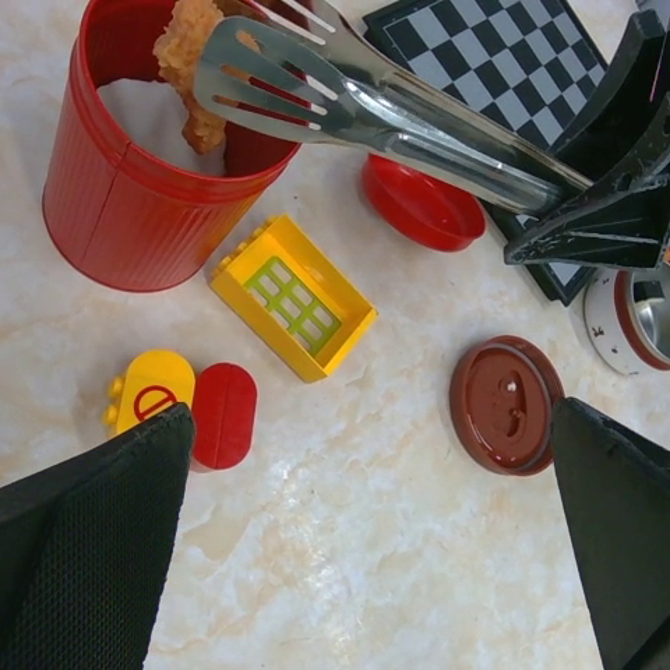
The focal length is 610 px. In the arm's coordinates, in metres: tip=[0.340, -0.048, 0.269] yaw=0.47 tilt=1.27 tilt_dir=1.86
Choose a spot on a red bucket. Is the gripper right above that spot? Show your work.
Red bucket: at (141, 215)
Going straight down, the gripper lands at: (163, 495)
Offset right in the image ≈ -0.046 m
Offset up in the image ≈ 0.117 m
Image right, in the arm's axes = (cos(yaw), sin(yaw)) = (cos(0.47), sin(0.47)) = (0.892, 0.453)
Image up, in the arm's axes = (-sin(yaw), cos(yaw)) = (-0.453, 0.892)
Move = offset right × image right + offset up × image up = -0.046 × (0.892, 0.453) + 0.117 × (-0.453, 0.892) = (-0.094, 0.084) m
New position = tip + move = (0.340, -0.048) + (-0.094, 0.084) = (0.246, 0.036) m
Distance to move = √((-0.094)² + 0.084²) = 0.126 m
Lined up (within 0.02 m)? 0.126 ≥ 0.02, so no
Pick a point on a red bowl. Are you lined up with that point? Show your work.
Red bowl: at (433, 198)
Going straight down, the gripper lands at: (163, 495)
Offset right in the image ≈ 0.192 m
Offset up in the image ≈ 0.256 m
Image right, in the arm's axes = (cos(yaw), sin(yaw)) = (cos(0.47), sin(0.47)) = (0.892, 0.453)
Image up, in the arm's axes = (-sin(yaw), cos(yaw)) = (-0.453, 0.892)
Move = offset right × image right + offset up × image up = 0.192 × (0.892, 0.453) + 0.256 × (-0.453, 0.892) = (0.055, 0.315) m
New position = tip + move = (0.340, -0.048) + (0.055, 0.315) = (0.395, 0.267) m
Distance to move = √(0.055² + 0.315²) = 0.320 m
Lined up (within 0.02 m)? 0.320 ≥ 0.02, so no
